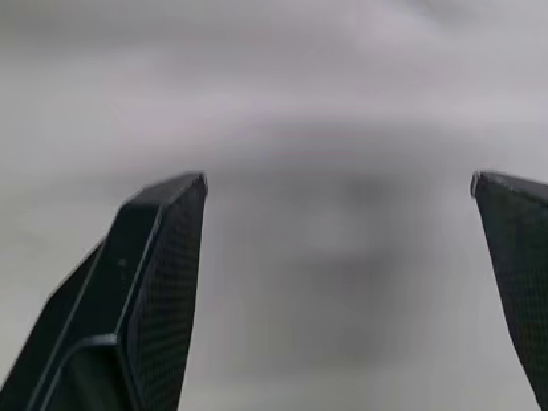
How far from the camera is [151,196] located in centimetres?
7.9

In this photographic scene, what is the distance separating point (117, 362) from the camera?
0.195 feet

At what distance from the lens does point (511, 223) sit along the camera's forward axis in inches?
3.41

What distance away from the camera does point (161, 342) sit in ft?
0.231

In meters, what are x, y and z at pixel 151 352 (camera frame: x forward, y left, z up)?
(0.067, 0.015, -0.018)

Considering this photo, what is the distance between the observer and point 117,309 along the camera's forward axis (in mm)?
61

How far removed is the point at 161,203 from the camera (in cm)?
7.6

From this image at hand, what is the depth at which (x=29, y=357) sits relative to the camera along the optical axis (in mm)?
58

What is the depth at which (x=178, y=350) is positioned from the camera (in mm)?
77

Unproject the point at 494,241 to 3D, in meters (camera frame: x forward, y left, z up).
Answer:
(0.094, -0.039, -0.006)

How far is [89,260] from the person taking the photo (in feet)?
0.226

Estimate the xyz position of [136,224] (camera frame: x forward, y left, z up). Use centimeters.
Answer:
(7.1, 1.9, -0.3)
